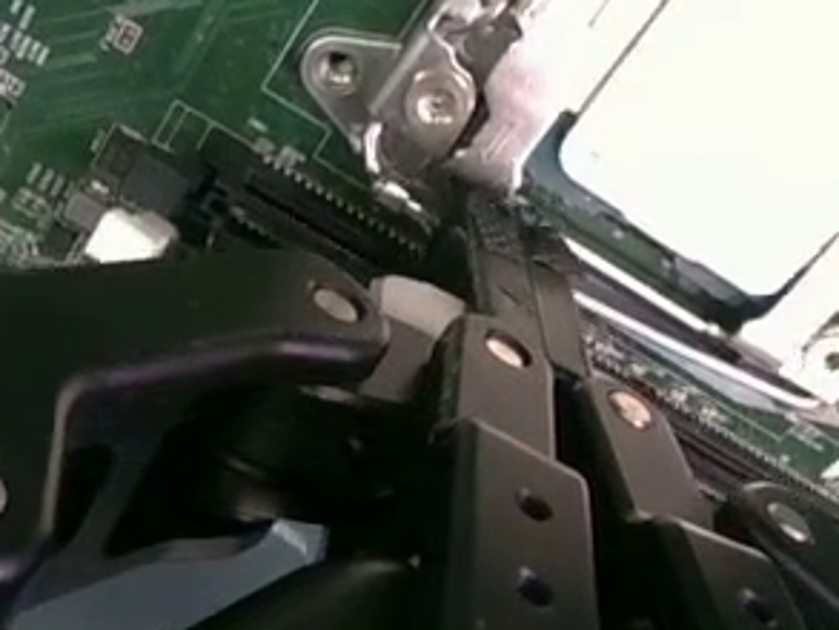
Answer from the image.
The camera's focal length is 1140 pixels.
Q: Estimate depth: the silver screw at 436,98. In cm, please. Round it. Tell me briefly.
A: Close to 14 cm.
